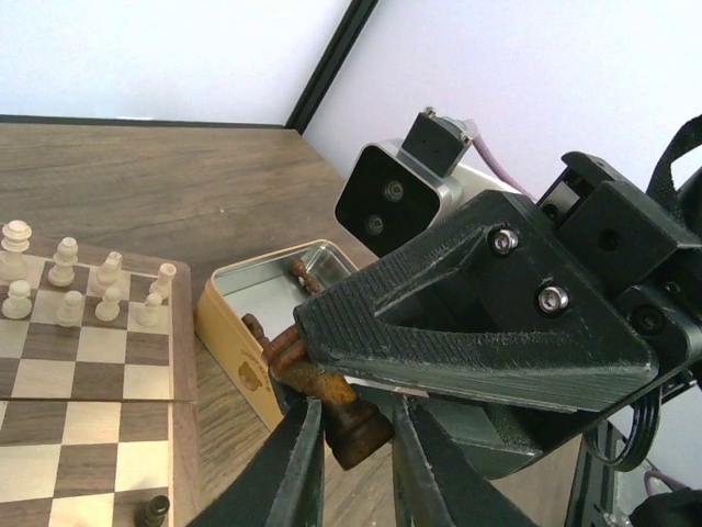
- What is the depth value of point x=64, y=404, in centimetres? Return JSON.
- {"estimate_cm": 27.0}
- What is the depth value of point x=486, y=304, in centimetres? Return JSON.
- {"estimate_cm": 12.5}
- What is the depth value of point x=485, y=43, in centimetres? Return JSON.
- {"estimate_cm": 66.0}
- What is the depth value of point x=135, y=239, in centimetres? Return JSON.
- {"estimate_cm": 42.7}
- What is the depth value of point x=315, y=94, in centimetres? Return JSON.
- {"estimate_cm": 81.8}
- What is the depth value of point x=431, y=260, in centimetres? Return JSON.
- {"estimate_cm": 11.1}
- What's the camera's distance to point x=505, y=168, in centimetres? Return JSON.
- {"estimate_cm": 68.8}
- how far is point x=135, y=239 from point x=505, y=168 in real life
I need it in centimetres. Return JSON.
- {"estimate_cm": 54.5}
